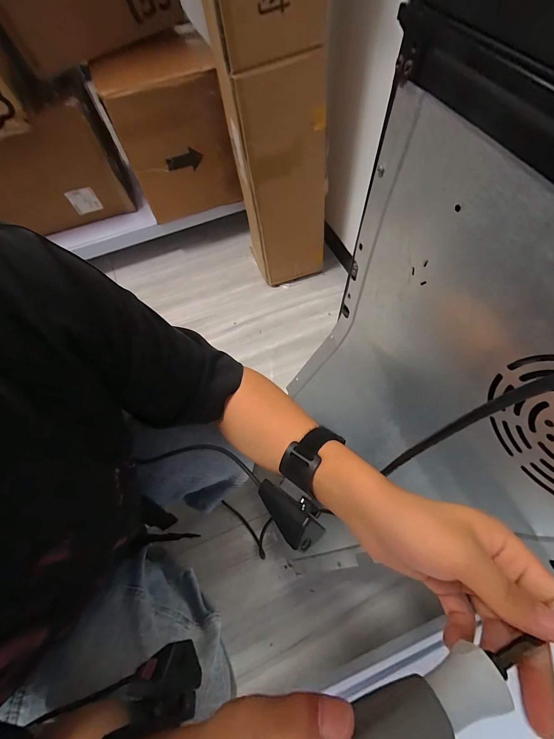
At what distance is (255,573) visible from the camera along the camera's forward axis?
65.8cm

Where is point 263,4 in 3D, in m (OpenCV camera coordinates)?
(-0.023, -0.616, 0.492)

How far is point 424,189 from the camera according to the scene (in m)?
0.19

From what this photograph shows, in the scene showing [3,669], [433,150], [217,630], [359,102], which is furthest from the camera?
[359,102]

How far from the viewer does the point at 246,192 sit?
92.5 centimetres

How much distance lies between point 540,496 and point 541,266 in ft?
0.51

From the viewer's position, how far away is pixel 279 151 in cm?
67.8

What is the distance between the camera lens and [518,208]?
0.15m

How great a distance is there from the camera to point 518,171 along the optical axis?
13.9 centimetres

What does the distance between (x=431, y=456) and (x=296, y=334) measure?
2.282 feet

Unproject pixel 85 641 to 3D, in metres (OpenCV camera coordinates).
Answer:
(-0.219, 0.310, 0.333)

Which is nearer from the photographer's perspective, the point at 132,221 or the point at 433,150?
the point at 433,150

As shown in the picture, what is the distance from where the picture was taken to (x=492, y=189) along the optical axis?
0.507 ft

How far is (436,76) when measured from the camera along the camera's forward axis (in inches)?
6.03

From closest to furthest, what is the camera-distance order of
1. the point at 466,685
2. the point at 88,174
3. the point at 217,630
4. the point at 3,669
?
the point at 466,685, the point at 3,669, the point at 217,630, the point at 88,174

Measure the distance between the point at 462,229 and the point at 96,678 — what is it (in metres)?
0.51

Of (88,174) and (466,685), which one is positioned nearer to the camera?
(466,685)

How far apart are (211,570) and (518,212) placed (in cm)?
80.2

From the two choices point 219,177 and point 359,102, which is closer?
point 359,102

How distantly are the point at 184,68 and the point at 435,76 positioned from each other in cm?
89.6

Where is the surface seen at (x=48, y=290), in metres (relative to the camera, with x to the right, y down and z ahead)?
(-0.150, -0.052, 0.191)

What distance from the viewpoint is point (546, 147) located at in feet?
0.41

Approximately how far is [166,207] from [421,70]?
0.94 metres
